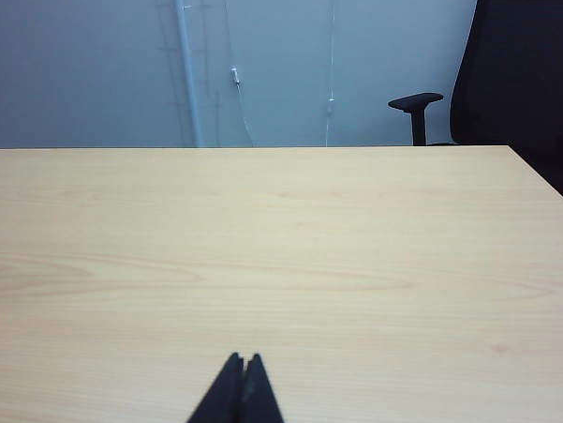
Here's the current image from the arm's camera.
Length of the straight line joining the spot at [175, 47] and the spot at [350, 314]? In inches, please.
about 68.1in
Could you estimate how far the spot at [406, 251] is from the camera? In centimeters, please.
about 42.5cm
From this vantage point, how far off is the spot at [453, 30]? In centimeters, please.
about 164.0cm
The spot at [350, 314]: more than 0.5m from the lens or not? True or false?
false
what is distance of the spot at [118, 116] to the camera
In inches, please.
about 78.4in
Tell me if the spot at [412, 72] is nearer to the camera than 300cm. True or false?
true
